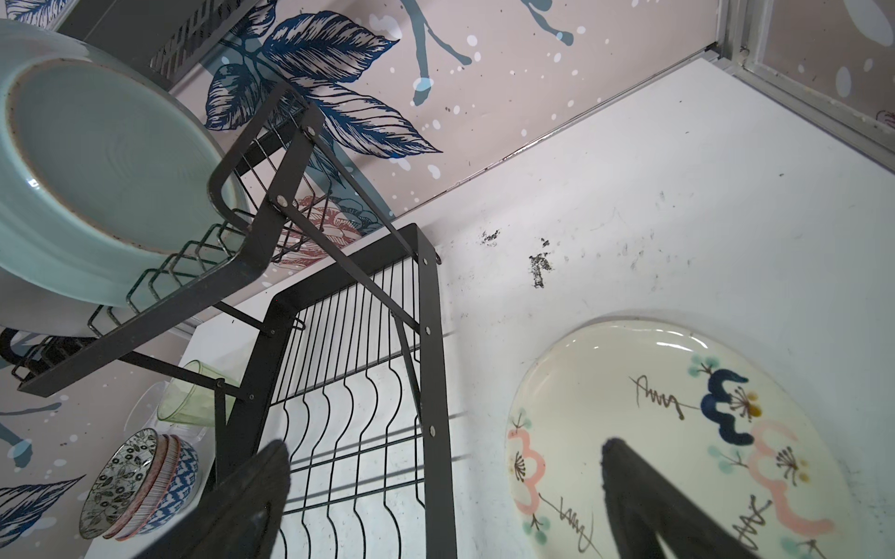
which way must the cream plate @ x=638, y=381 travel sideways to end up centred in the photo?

left

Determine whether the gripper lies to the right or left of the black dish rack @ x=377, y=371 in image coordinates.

right

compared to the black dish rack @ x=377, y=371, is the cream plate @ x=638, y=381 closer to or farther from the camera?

closer

